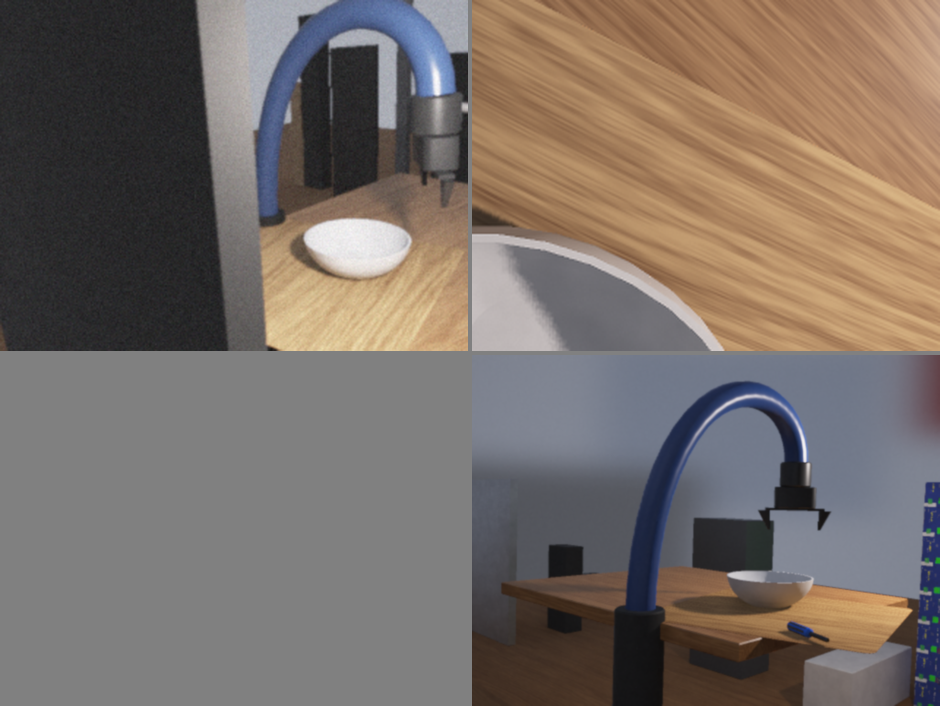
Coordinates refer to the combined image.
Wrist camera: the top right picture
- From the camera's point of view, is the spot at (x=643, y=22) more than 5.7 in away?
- yes
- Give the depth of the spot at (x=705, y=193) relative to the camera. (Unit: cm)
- 25.9 cm
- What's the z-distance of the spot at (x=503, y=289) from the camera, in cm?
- 26.5 cm
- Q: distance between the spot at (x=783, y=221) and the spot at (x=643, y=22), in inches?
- 4.0 in
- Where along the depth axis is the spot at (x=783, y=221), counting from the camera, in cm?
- 26.5 cm
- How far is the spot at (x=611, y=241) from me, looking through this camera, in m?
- 0.264 m
